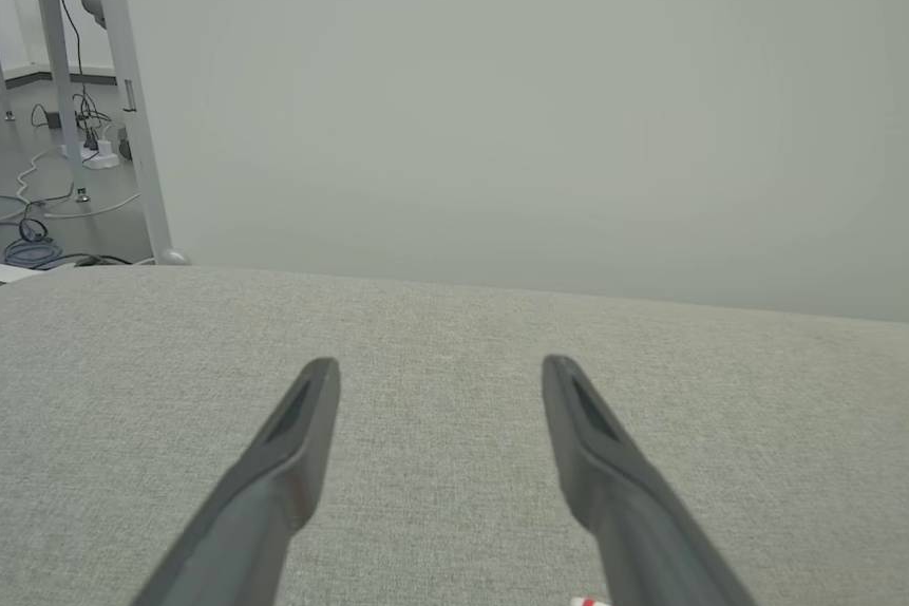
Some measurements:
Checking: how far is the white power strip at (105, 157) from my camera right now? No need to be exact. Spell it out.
one hundred sixty-nine centimetres
